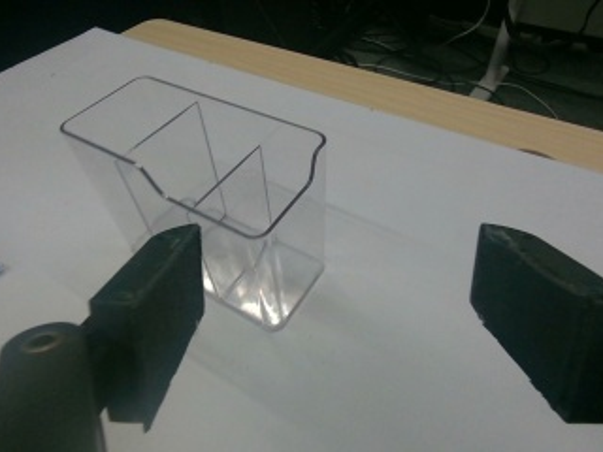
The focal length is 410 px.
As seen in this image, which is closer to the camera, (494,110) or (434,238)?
(434,238)

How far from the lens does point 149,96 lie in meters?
0.24

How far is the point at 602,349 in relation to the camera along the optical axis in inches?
2.64

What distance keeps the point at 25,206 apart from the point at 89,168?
5.42 inches

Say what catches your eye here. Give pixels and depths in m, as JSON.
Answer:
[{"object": "organizer", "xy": [213, 189], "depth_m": 0.206}]

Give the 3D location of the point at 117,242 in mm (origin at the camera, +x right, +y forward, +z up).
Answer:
(-129, 286, -11)

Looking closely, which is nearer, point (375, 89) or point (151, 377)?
point (151, 377)

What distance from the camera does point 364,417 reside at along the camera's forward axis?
0.672 ft

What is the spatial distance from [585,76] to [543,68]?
145mm

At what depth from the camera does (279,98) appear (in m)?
0.40

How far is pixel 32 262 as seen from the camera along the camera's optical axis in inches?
10.86

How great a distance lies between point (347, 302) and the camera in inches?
9.77

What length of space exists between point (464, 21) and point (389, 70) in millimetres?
318

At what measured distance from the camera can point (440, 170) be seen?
0.32 metres

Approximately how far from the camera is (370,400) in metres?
0.21

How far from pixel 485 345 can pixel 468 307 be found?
2.4cm

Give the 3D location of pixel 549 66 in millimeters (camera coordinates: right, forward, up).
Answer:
(975, 1600, 626)

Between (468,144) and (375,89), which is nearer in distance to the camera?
(468,144)
